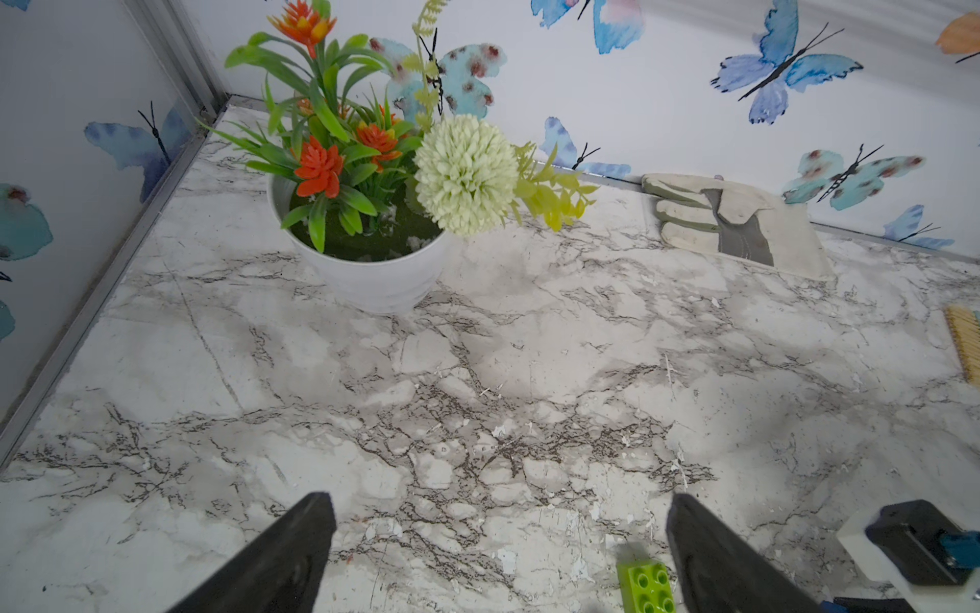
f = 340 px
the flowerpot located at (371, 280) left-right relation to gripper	Left.
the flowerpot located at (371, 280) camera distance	23.5 cm.
